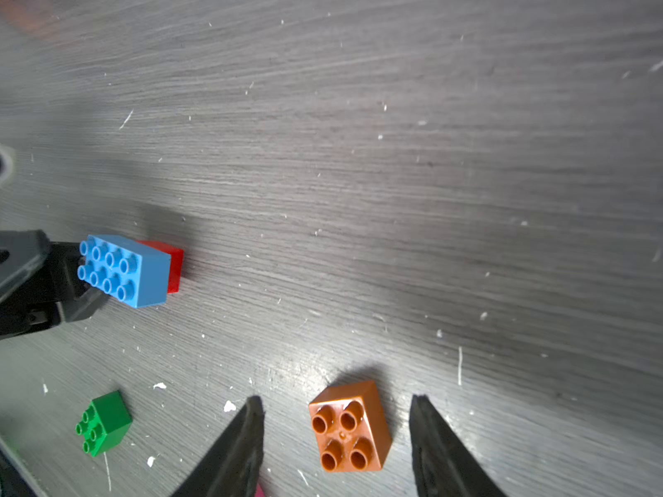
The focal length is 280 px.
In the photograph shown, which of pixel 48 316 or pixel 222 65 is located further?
pixel 48 316

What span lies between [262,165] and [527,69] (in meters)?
0.145

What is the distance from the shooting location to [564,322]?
0.108 meters

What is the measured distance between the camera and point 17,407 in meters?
0.360

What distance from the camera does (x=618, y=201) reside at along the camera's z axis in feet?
0.329

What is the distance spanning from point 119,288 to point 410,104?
0.645ft

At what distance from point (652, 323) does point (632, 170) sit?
2.07 inches

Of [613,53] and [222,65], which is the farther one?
[222,65]

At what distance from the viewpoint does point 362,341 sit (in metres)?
0.149

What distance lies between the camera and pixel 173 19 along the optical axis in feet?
0.739

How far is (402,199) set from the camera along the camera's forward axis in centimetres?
13.9

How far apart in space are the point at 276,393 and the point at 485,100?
18.6 cm

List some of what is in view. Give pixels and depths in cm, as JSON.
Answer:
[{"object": "orange-brown brick", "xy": [350, 426], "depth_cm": 13.1}]

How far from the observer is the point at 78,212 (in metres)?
0.292

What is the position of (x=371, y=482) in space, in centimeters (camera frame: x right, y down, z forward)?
(2.2, 11.7, 14.7)

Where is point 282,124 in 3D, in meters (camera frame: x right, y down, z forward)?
(-0.030, -0.071, 0.174)

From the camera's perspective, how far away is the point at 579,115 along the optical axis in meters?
0.106

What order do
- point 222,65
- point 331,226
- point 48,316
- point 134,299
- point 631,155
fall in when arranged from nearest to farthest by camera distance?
1. point 631,155
2. point 331,226
3. point 134,299
4. point 222,65
5. point 48,316
